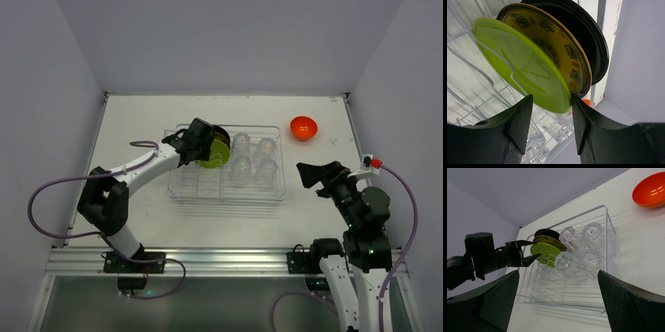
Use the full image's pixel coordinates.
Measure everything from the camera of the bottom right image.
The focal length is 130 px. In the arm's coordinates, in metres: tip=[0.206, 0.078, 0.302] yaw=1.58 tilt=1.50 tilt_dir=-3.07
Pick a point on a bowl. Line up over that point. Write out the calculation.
Bowl: pixel (650, 191)
Where the gripper would land: (636, 308)
Offset right in the picture ≈ 0.148 m
Offset up in the picture ≈ 0.324 m
Picture right, in the arm's axes = (cos(yaw), sin(yaw)) = (cos(1.58), sin(1.58)) = (-0.009, 1.000)
Picture up, in the arm's axes = (-sin(yaw), cos(yaw)) = (-1.000, -0.009)
Move = offset right * picture right + offset up * picture up = 0.148 * (-0.009, 1.000) + 0.324 * (-1.000, -0.009) = (-0.325, 0.145) m
Goal = tip + move = (0.206, 0.078) + (-0.325, 0.145) = (-0.119, 0.223) m
Length of the move = sqrt((-0.325)^2 + 0.145^2) = 0.356 m
Lined up to begin with (within 0.02 m)? 0.356 >= 0.02, so no
